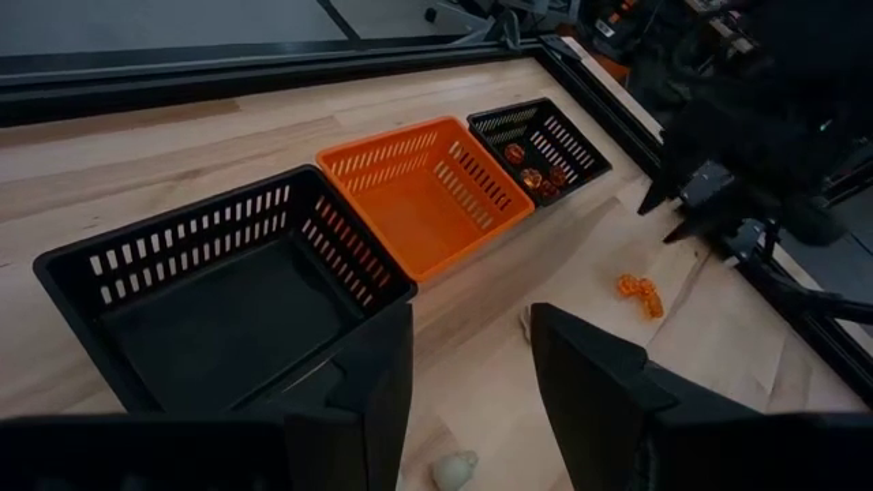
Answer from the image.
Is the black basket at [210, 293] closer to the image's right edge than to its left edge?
No
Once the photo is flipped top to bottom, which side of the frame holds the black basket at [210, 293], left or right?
Left
